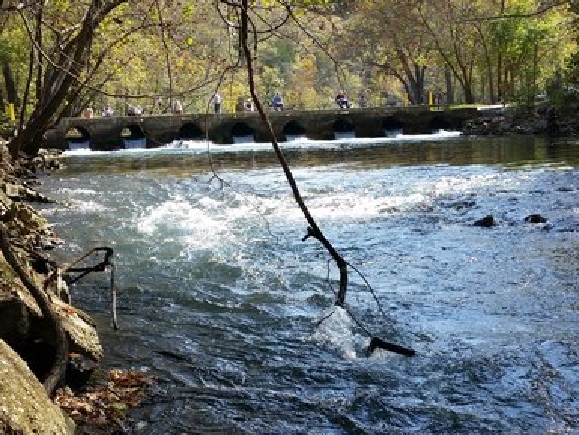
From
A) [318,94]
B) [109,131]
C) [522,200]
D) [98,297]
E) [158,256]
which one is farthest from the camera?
[318,94]

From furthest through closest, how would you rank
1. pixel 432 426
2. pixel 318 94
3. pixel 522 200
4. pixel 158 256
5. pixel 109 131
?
pixel 318 94, pixel 109 131, pixel 522 200, pixel 158 256, pixel 432 426

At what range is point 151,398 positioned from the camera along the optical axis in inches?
210

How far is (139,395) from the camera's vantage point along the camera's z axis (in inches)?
210

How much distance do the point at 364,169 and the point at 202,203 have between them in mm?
7477

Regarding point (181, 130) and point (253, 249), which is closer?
point (253, 249)

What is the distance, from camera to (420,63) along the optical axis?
46733mm

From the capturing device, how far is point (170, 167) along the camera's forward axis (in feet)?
80.1

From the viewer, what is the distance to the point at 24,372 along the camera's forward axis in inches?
155

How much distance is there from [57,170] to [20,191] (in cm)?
911

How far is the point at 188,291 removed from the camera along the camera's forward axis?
28.5 ft

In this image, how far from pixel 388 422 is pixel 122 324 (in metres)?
3.07

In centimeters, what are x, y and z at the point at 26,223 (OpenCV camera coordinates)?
(-370, 9, 1108)

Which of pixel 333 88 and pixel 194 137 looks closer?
pixel 194 137

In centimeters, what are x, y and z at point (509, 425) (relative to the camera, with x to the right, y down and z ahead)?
(138, 130, 494)

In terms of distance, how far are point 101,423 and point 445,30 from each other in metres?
41.3

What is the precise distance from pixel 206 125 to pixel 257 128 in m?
34.3

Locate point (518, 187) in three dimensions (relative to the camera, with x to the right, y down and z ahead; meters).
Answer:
(4.62, -0.60, 16.18)

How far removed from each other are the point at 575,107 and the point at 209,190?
65.3ft

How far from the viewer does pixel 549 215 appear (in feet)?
42.2

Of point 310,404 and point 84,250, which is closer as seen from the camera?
point 310,404

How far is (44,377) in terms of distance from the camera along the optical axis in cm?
494

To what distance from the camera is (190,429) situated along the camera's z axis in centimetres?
483
